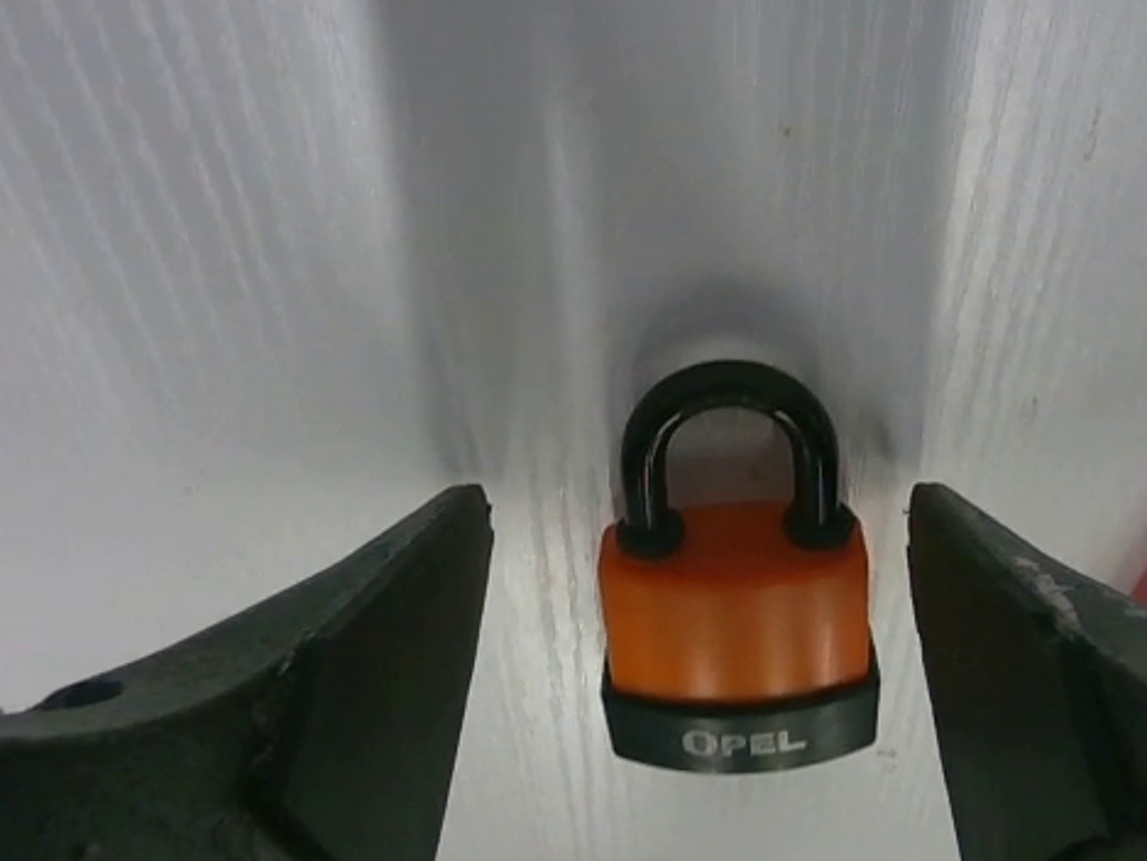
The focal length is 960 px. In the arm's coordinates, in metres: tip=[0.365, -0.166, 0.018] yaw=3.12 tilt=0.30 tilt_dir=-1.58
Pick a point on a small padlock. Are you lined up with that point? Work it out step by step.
Small padlock: at (739, 671)
Where the gripper would land: (694, 500)
Gap right in the picture ≈ 0.007 m
Gap up in the picture ≈ -0.021 m
Picture right, in the arm's axes = (cos(yaw), sin(yaw)) = (cos(3.12), sin(3.12)) = (-1.000, 0.022)
Picture up, in the arm's axes = (-sin(yaw), cos(yaw)) = (-0.022, -1.000)
Move = gap right × picture right + gap up × picture up = 0.007 × (-1.000, 0.022) + (-0.021) × (-0.022, -1.000) = (-0.007, 0.021) m
New position = tip + move = (0.365, -0.166) + (-0.007, 0.021) = (0.358, -0.145) m
Length of the move = √((-0.007)² + 0.021²) = 0.022 m
Lined up (within 0.02 m)? 0.022 ≥ 0.02, so no
